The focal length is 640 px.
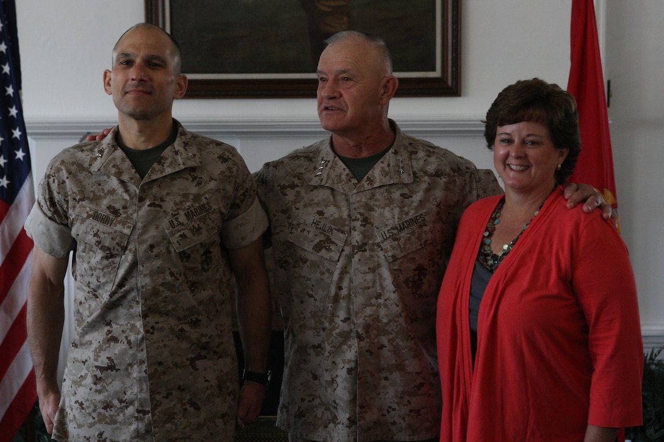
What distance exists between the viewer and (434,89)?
3209mm

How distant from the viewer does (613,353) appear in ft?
4.41

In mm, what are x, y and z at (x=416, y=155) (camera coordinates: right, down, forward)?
(242, -187, 1824)

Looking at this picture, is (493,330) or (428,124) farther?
(428,124)

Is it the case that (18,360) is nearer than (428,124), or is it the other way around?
(18,360)

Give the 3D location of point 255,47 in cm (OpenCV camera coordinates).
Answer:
(-39, -89, 325)

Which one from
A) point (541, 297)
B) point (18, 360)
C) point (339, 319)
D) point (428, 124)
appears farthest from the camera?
point (428, 124)

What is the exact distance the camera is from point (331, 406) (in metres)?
1.73

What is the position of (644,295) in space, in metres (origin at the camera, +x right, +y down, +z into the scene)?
(1.62, 0.39, 3.31)

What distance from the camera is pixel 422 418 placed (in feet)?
5.63

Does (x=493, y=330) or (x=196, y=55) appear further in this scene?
(x=196, y=55)

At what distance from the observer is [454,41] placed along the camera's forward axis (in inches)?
125

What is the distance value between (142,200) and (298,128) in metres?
1.70

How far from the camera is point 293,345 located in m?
1.79

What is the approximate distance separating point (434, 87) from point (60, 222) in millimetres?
2115

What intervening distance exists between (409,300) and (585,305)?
0.50 meters

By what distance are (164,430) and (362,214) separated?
29.3 inches

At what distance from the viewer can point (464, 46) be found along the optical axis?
3.21m

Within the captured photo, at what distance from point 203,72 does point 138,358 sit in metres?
2.05

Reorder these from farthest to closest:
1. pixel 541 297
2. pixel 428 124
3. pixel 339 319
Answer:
pixel 428 124 > pixel 339 319 > pixel 541 297

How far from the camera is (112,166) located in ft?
5.12

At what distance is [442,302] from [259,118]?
1.81 meters

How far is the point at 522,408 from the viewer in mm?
1401
